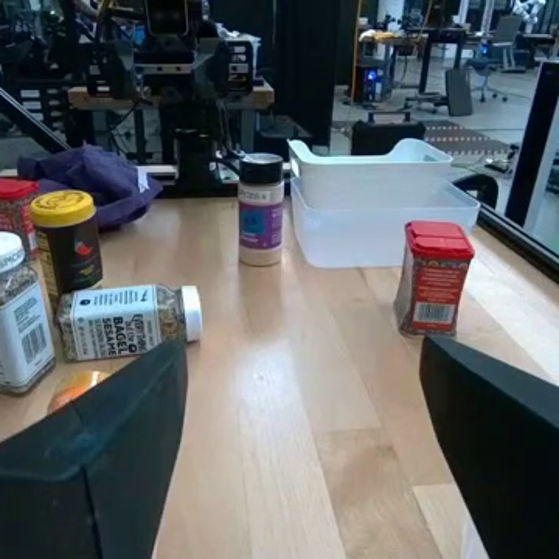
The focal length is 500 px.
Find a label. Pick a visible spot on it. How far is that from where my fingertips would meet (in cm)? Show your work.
Where the fingertips would meet: pixel (300, 360), depth ≈ 10.9 cm
Label: pixel (115, 312), depth ≈ 37.9 cm
Forward = object depth - fingertip depth = 37.9 - 10.9 = 27.0 cm
Right of the fingertips ≈ -11.4 cm
Down from the fingertips ≈ 1.0 cm
Total distance = sqrt(forward^2 + right^2 + down^2) = sqrt(27.0^2 + (-11.4)^2 + 1.0^2) = 29.3 cm
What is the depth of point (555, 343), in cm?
42.2
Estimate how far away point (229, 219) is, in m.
0.666
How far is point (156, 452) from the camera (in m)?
0.085
